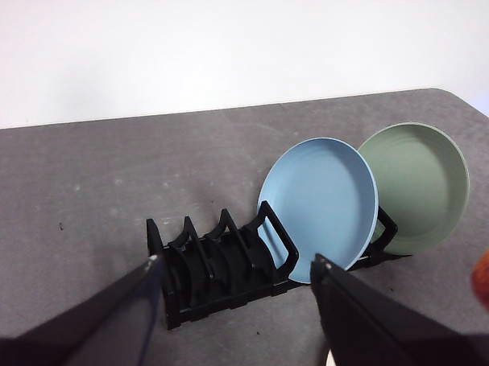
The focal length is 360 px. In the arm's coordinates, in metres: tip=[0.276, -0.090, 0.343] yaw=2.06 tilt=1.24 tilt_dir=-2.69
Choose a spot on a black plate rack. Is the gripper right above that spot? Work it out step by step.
Black plate rack: at (196, 277)
Going straight down, the gripper lands: below the picture
Gap right in the picture: about -0.025 m
Gap up in the picture: about 0.224 m
Picture right, in the arm's axes = (cos(yaw), sin(yaw)) = (cos(2.06), sin(2.06)) = (-0.470, 0.883)
Picture up, in the arm's axes = (-sin(yaw), cos(yaw)) = (-0.883, -0.470)
Move = gap right * picture right + gap up * picture up = -0.025 * (-0.470, 0.883) + 0.224 * (-0.883, -0.470) = (-0.186, -0.127) m
Target = tip + move = (0.276, -0.090) + (-0.186, -0.127) = (0.090, -0.217) m
Length of the move = sqrt((-0.186)^2 + (-0.127)^2) = 0.225 m
Lined up (within 0.02 m)? 0.225 >= 0.02, so no
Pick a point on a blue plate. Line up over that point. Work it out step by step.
Blue plate: at (320, 187)
Going straight down, the gripper lands: below the picture
Gap right in the picture: about 0.141 m
Gap up in the picture: about 0.326 m
Picture right, in the arm's axes = (cos(yaw), sin(yaw)) = (cos(2.06), sin(2.06)) = (-0.470, 0.883)
Picture up, in the arm's axes = (-sin(yaw), cos(yaw)) = (-0.883, -0.470)
Move = gap right * picture right + gap up * picture up = 0.141 * (-0.470, 0.883) + 0.326 * (-0.883, -0.470) = (-0.354, -0.029) m
Target = tip + move = (0.276, -0.090) + (-0.354, -0.029) = (-0.078, -0.119) m
Length of the move = sqrt((-0.354)^2 + (-0.029)^2) = 0.355 m
Already lined up (within 0.02 m)? 0.355 >= 0.02, so no
